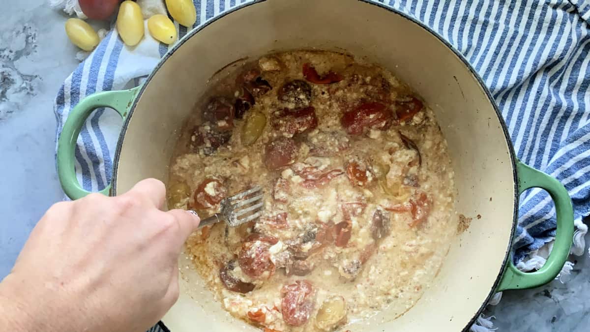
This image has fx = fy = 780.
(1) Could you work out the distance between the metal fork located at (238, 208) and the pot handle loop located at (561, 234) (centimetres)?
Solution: Approx. 22.1 cm.
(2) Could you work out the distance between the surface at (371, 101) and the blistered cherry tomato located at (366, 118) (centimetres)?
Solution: Approx. 1.5 cm.
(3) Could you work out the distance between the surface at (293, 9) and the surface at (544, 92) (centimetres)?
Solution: Approx. 19.8 cm.
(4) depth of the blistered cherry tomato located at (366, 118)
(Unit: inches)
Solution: Approx. 23.0 in.
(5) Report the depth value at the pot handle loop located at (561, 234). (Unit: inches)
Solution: Approx. 19.8 in.
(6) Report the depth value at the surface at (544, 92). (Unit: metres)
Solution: Approx. 0.582 m.
